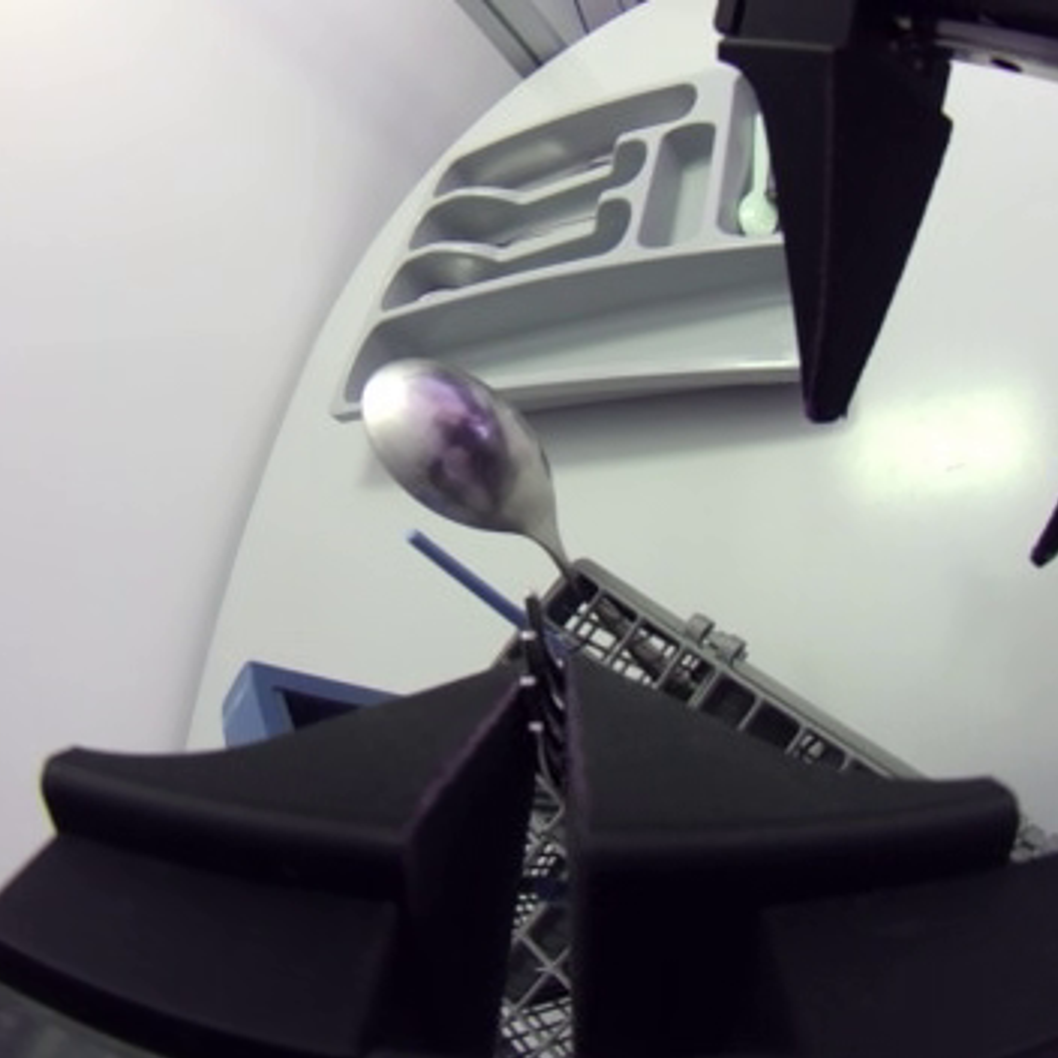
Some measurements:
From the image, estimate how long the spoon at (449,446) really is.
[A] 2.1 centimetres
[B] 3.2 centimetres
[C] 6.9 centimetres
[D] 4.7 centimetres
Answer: C
